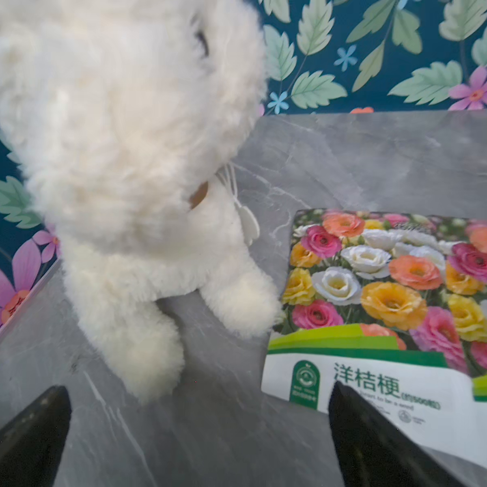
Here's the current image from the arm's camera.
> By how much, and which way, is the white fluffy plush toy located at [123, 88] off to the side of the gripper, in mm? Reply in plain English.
In the left-right direction, the white fluffy plush toy located at [123, 88] is displaced from the claw by 23 mm to the left.
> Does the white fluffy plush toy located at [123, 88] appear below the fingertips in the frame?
No.
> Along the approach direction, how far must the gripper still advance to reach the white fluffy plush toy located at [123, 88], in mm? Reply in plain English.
Looking down the gripper's axis, the fingertips are behind the white fluffy plush toy located at [123, 88] by 24 mm.
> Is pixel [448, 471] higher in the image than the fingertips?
No.
